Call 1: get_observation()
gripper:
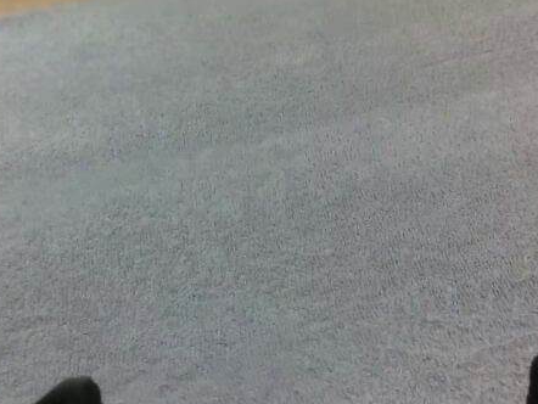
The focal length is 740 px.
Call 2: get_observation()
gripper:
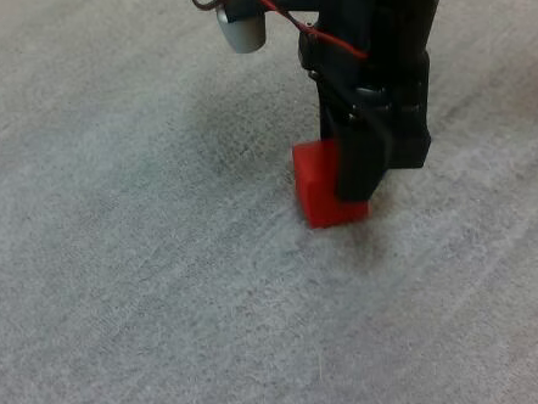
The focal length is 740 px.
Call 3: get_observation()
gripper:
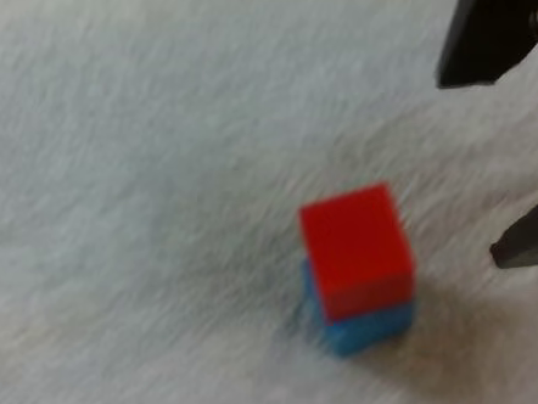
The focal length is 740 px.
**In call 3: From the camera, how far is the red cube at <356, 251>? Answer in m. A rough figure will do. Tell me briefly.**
0.31 meters from the camera.

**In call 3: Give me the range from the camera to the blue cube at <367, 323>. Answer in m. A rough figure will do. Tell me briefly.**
That's 0.33 meters.

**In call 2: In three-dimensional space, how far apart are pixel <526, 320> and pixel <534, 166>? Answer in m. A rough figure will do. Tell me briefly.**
Straight line: 0.11 meters.

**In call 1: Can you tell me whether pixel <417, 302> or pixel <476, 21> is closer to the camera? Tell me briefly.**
I'd say pixel <417, 302>.

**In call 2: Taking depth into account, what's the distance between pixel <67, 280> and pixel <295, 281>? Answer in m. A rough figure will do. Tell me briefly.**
Around 0.12 meters.

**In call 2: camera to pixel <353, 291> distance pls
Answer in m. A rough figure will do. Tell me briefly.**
0.38 meters, roughly.

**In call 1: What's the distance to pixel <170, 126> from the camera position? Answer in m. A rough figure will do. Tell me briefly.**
0.40 meters, roughly.

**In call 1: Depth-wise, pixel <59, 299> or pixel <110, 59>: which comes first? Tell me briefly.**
That would be pixel <59, 299>.

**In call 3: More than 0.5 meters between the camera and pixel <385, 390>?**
No.

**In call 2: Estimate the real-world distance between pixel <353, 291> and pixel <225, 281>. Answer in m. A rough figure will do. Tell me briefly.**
About 0.07 meters.

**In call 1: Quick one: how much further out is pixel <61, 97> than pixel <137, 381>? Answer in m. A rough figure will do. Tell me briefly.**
Pixel <61, 97> is farther by 0.12 meters.

